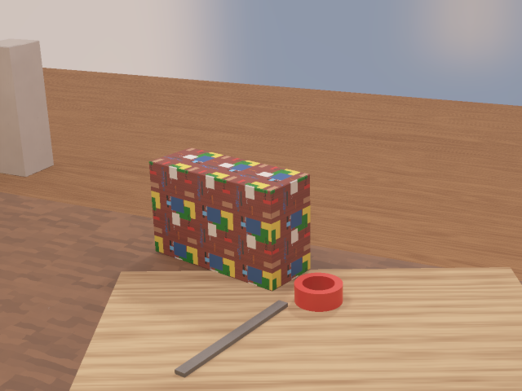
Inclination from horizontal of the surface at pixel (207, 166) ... 0°
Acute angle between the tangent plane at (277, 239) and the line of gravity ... 0°
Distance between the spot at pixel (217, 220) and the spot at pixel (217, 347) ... 17 cm
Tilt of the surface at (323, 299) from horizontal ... 90°
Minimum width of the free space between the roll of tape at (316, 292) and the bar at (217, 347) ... 1 cm
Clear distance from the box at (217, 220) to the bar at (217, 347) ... 3 cm
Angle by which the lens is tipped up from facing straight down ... 70°
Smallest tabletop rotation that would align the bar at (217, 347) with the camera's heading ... 37°
